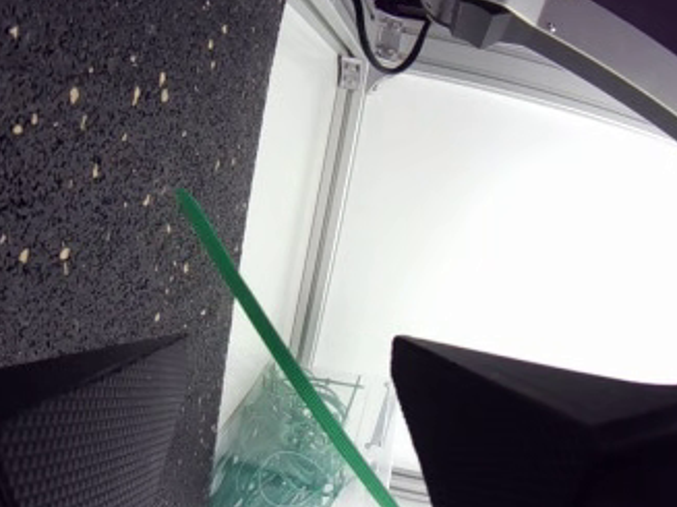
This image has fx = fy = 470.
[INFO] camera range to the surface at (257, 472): 0.423 m
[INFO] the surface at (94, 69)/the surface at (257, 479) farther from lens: the surface at (257, 479)
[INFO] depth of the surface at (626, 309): 0.688 m
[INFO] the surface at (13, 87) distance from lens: 0.106 m
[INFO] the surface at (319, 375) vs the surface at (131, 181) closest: the surface at (131, 181)
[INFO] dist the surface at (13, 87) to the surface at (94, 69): 0.039 m
